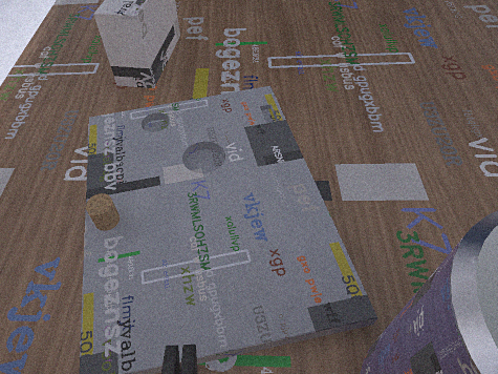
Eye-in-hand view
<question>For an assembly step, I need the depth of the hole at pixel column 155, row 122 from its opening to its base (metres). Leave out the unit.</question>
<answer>0.007</answer>
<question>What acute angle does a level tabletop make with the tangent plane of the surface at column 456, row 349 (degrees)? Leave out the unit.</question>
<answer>90</answer>
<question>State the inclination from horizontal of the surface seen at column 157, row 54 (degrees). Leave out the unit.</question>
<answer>90</answer>
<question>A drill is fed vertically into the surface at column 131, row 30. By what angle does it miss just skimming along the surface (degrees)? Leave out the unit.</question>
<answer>0</answer>
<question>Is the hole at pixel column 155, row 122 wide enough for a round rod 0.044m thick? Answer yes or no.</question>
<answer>no</answer>
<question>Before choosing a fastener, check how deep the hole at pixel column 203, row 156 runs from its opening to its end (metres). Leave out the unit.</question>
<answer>0.008</answer>
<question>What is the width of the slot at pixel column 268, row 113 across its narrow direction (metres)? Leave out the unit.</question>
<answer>0.009</answer>
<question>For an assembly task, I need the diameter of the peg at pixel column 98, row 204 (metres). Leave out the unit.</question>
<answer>0.015</answer>
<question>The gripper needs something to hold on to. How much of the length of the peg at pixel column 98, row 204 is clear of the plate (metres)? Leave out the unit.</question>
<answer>0.017</answer>
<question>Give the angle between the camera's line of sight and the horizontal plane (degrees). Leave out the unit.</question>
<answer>52</answer>
